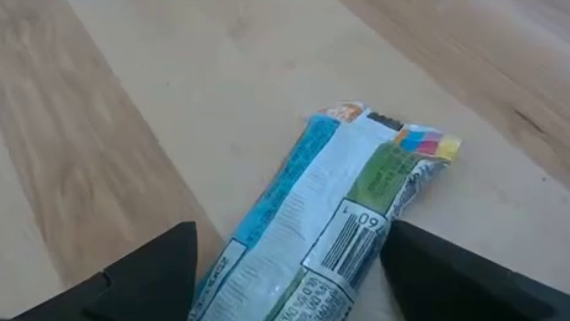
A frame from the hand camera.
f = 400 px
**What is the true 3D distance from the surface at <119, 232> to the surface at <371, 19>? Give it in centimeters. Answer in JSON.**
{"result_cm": 10.9}

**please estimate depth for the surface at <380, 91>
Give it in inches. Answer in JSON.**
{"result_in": 5.1}

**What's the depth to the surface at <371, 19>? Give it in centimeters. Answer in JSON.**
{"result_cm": 14.3}

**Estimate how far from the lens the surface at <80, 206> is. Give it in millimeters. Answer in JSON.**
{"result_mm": 116}

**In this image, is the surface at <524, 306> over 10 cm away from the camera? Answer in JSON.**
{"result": false}

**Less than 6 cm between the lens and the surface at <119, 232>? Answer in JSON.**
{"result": false}

